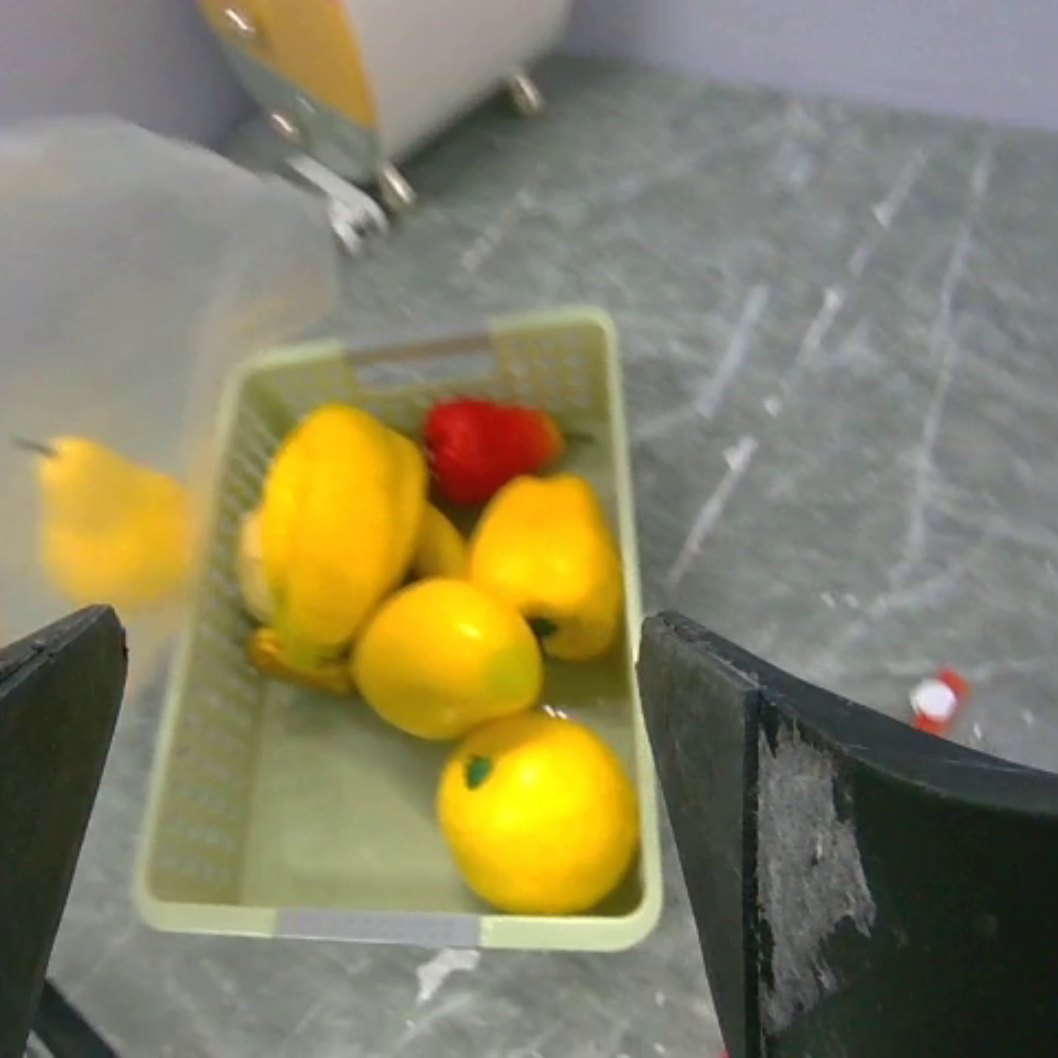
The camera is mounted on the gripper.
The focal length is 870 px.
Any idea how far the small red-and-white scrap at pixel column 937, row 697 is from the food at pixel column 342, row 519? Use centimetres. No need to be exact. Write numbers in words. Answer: twenty-seven centimetres
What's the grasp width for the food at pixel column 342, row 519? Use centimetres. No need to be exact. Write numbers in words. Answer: seven centimetres
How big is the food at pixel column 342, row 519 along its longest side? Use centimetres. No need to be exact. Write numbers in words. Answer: thirteen centimetres
